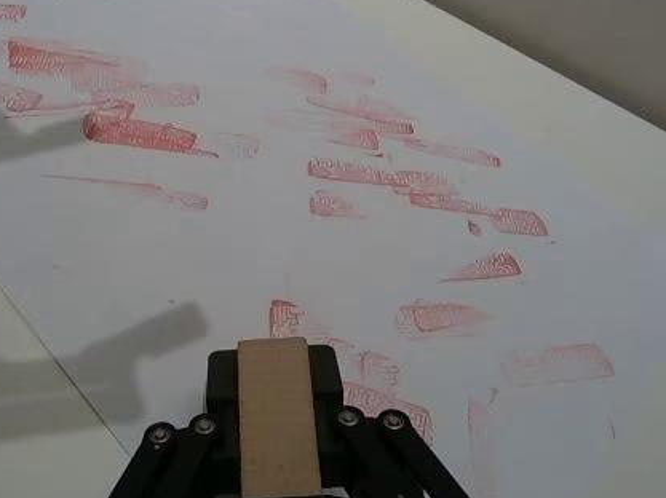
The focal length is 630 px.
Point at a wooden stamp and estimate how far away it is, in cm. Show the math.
Position in the image: (277, 420)
Edges: (238, 421), (313, 414)
Apparent size = sqrt((313 - 238)**2 + (421 - 414)**2) = 75 px
Actual size ~ 1.7 cm
Depth = focal length * actual size / apparent size = 630 * 1.7 / 75 = 14.3 cm
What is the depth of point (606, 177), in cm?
24.8
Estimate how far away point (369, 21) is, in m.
0.274
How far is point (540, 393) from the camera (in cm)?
19.5
